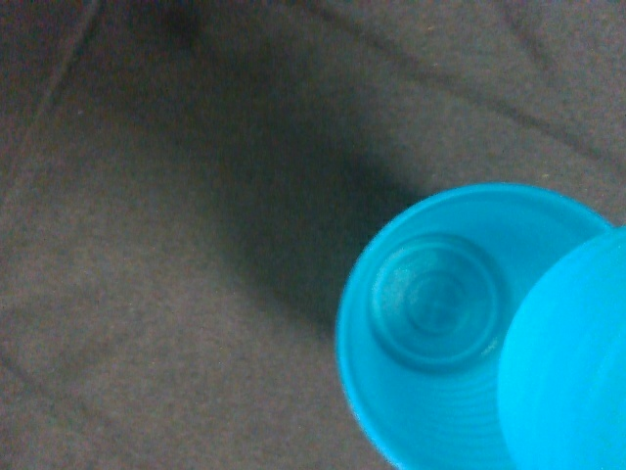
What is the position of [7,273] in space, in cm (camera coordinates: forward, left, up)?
(22.9, 11.7, -1.4)

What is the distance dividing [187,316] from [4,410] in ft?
0.258

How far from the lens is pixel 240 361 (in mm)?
227

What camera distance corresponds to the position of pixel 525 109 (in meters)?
0.223

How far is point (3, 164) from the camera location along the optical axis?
0.751ft

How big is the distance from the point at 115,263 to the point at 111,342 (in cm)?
3.0

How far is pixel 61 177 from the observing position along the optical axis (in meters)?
0.229

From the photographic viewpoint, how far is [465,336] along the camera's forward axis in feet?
0.728

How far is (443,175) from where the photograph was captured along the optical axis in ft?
0.736

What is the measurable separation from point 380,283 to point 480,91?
8.1cm

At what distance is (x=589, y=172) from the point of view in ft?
0.731

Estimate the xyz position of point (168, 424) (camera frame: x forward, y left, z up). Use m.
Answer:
(0.228, 0.055, -0.072)

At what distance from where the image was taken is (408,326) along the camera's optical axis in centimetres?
22.2

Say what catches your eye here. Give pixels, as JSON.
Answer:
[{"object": "held light blue cup", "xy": [571, 362]}]

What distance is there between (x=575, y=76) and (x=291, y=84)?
0.106 m
